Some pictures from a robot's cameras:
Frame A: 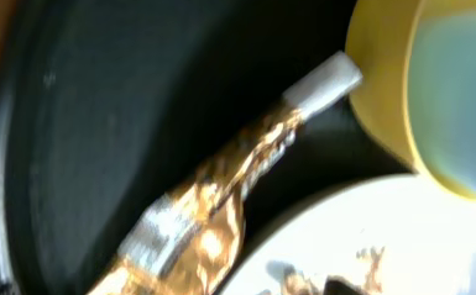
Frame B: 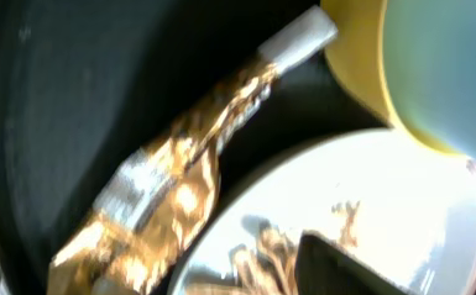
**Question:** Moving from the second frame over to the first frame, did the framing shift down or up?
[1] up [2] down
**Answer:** [1] up

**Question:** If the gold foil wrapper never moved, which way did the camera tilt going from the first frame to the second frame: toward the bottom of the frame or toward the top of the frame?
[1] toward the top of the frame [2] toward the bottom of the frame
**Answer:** [2] toward the bottom of the frame

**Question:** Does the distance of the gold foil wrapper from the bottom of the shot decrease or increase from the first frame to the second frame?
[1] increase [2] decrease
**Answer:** [1] increase

